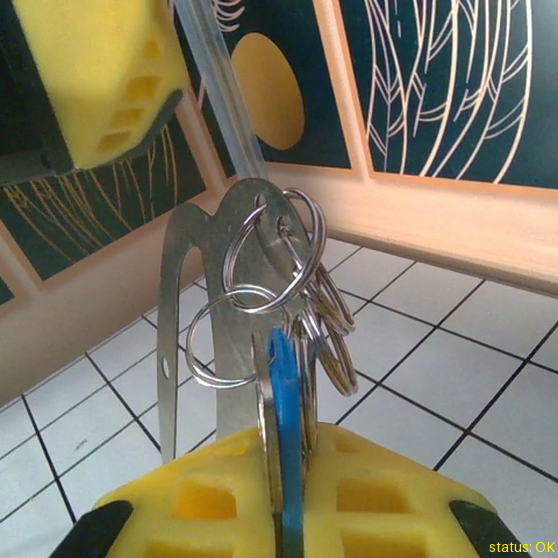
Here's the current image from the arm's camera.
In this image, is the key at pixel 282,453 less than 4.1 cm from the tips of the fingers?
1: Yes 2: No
1

